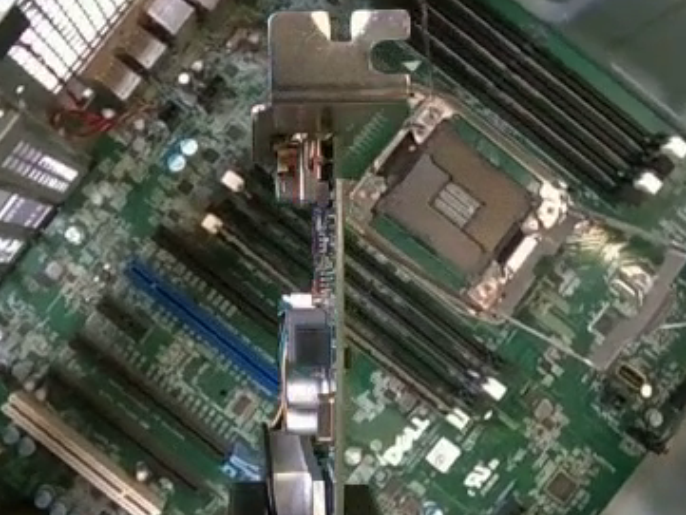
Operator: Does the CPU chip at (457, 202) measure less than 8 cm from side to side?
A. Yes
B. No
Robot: A. Yes
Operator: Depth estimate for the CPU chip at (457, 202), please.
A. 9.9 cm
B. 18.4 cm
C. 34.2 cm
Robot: C. 34.2 cm
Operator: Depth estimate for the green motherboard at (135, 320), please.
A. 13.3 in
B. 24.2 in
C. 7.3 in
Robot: A. 13.3 in
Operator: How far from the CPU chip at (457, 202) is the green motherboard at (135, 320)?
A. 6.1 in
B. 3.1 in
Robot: A. 6.1 in
